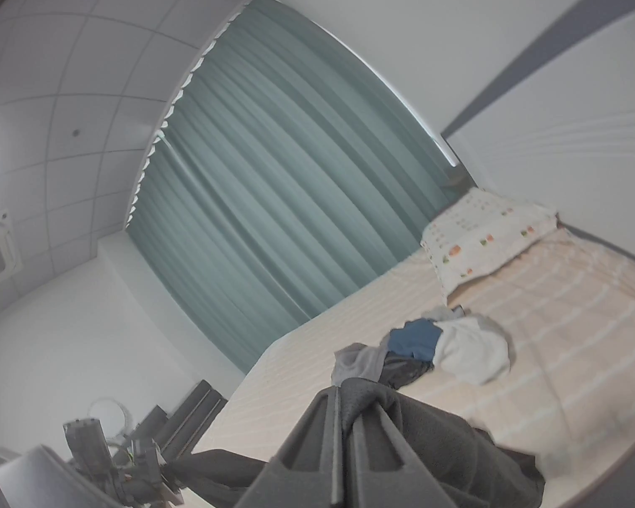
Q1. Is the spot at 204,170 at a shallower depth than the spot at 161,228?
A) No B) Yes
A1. B)

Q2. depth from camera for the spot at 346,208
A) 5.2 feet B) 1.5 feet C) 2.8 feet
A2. A)

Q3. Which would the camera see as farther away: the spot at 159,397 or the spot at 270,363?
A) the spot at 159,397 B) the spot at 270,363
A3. A)

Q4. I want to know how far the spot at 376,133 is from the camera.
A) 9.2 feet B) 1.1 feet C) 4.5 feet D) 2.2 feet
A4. C)

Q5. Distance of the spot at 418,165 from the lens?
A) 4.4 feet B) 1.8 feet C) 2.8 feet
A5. A)

